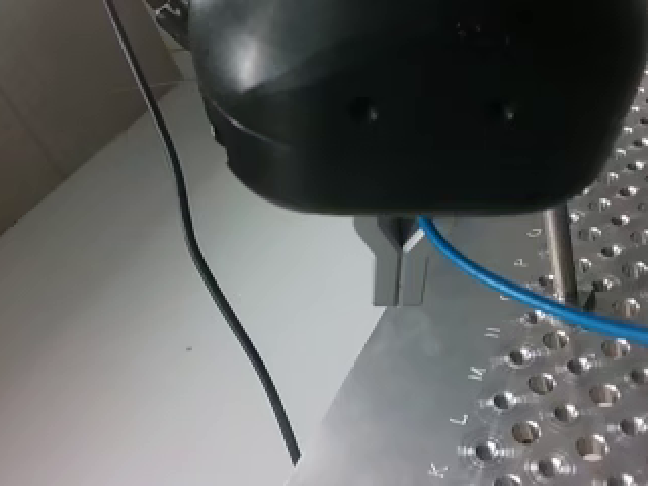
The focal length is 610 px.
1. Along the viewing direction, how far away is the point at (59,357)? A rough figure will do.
About 154 centimetres
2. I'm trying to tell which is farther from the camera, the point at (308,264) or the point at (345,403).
The point at (308,264)
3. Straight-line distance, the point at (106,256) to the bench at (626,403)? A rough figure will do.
About 183 centimetres
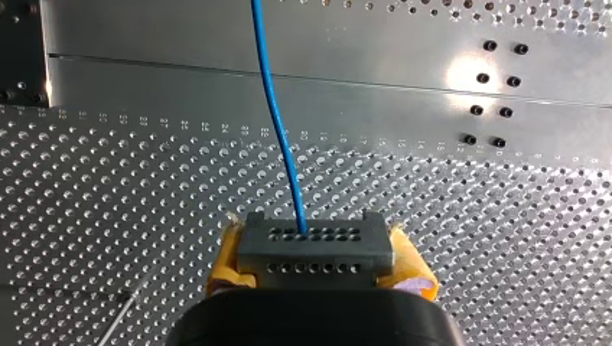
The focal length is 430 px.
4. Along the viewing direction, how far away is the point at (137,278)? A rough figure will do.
About 49 centimetres
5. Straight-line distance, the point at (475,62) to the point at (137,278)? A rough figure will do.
About 42 centimetres
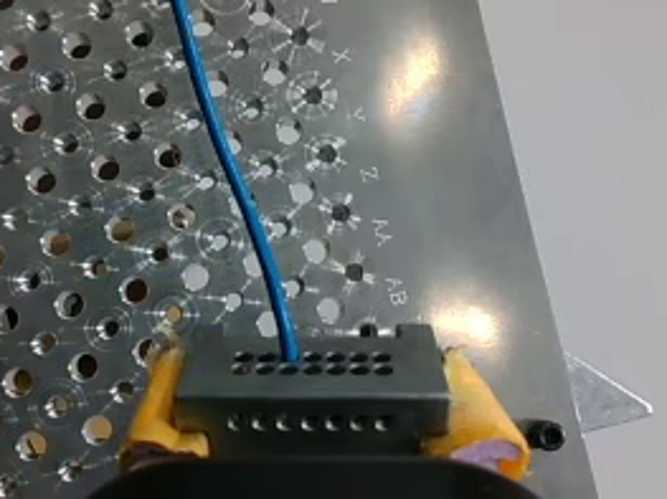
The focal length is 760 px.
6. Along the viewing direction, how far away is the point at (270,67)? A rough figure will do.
About 25 centimetres
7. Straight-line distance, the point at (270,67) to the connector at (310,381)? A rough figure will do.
About 16 centimetres
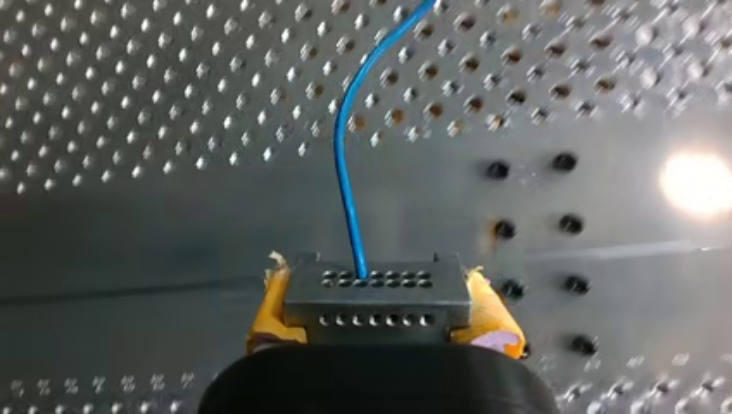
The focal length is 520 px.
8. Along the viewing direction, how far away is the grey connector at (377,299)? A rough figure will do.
About 11 centimetres
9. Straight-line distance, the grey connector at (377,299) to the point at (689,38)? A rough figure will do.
About 21 centimetres
